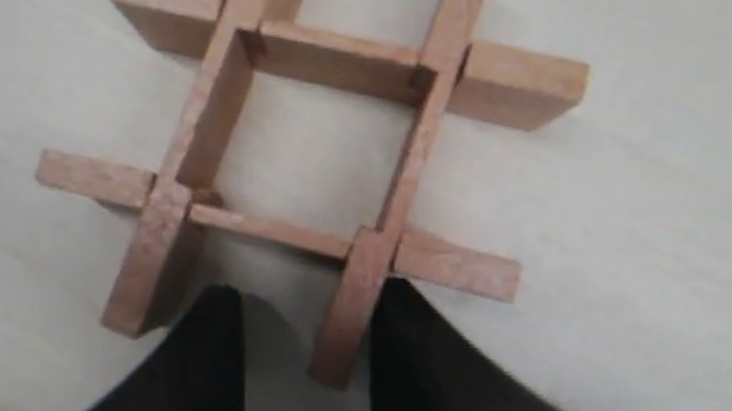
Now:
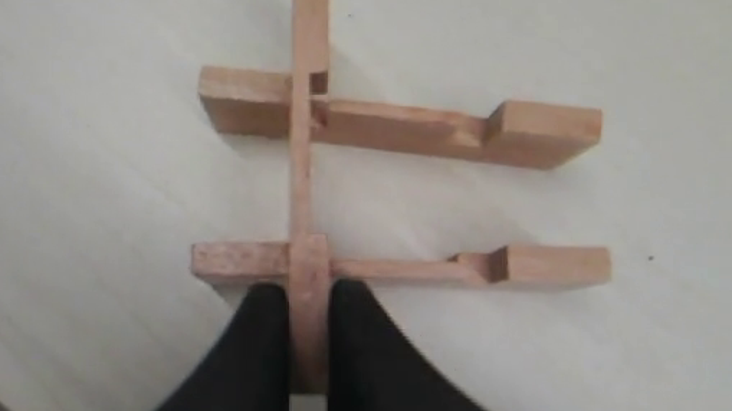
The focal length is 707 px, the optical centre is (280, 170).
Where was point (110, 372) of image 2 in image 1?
out of view
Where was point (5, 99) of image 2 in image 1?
out of view
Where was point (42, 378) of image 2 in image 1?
out of view
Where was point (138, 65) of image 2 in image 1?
out of view
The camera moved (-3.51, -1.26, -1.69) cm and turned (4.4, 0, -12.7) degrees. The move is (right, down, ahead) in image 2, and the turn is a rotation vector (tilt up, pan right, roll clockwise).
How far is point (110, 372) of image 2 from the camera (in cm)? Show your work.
In image 1: out of view, so can't triangulate
Estimated depth: about 14.9 cm
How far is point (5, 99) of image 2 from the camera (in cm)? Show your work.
In image 1: out of view, so can't triangulate
Estimated depth: about 16.1 cm
